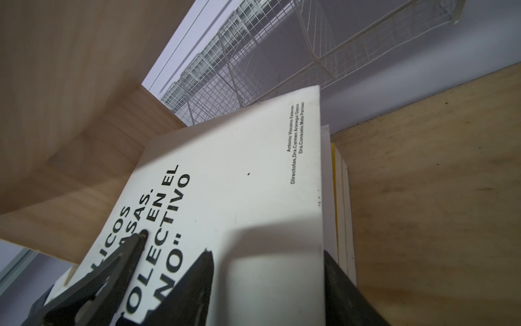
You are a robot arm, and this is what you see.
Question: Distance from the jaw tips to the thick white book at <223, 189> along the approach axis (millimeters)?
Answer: 39 millimeters

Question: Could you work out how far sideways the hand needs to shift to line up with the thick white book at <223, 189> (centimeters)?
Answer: left 2.5 centimeters

